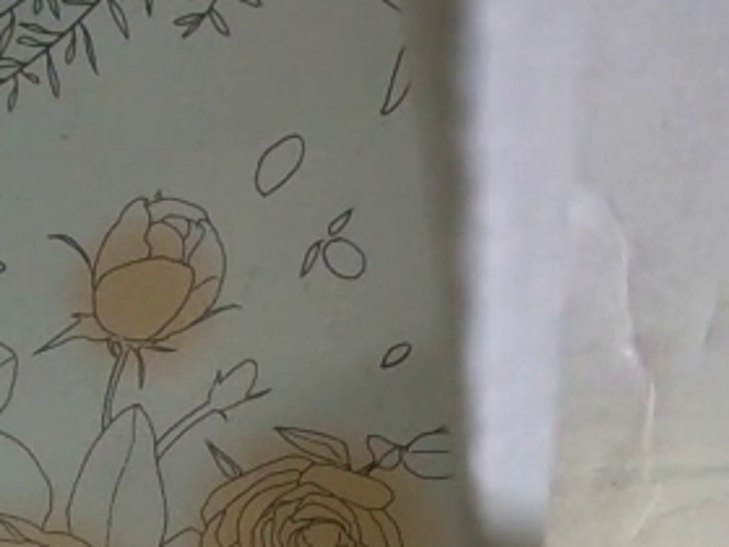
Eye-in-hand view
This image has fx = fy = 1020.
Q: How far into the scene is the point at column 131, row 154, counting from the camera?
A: 5.1 inches.
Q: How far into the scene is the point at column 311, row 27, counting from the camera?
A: 4.9 inches.
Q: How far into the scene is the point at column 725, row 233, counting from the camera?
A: 4.7 inches.
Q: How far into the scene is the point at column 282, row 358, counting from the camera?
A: 5.1 inches.
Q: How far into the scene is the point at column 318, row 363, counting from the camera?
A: 5.0 inches.
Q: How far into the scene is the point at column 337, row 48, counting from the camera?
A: 4.9 inches.
